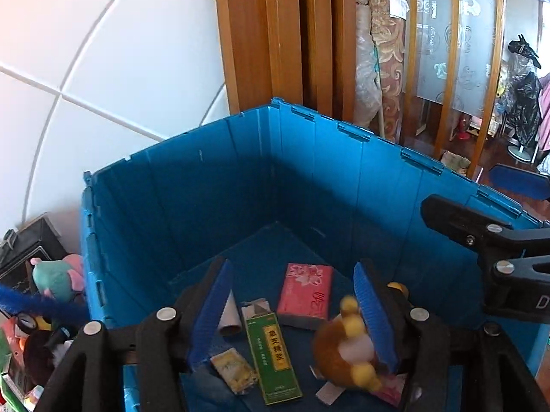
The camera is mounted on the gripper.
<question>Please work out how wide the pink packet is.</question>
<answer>0.086 m.</answer>
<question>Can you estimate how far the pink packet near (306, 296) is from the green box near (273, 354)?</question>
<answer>0.119 m.</answer>
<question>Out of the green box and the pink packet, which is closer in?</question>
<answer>The green box.</answer>
